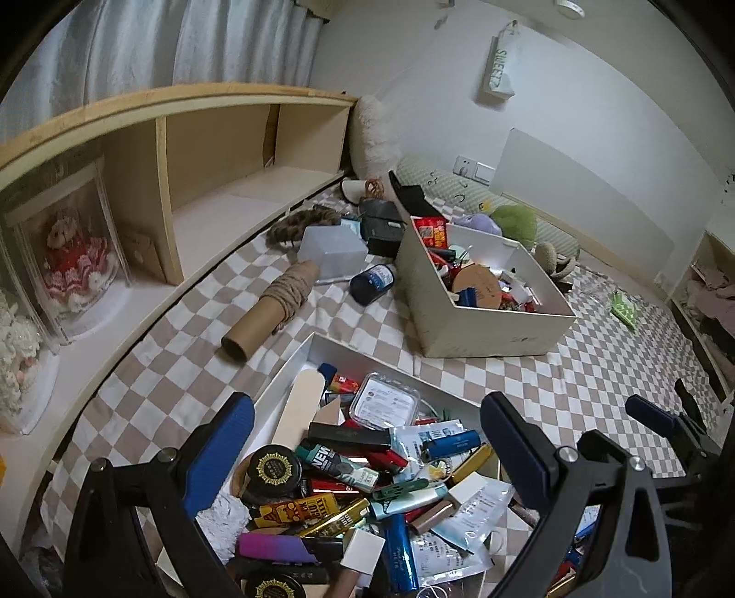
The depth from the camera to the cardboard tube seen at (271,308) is 35.6cm.
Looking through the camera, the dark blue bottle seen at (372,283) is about 45.8cm away.
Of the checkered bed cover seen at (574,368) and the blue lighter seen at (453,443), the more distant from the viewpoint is the checkered bed cover.
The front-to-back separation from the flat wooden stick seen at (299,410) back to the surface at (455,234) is 28.8cm.
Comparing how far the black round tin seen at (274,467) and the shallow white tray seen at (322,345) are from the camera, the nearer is the black round tin.
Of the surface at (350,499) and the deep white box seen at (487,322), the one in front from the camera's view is the surface at (350,499).
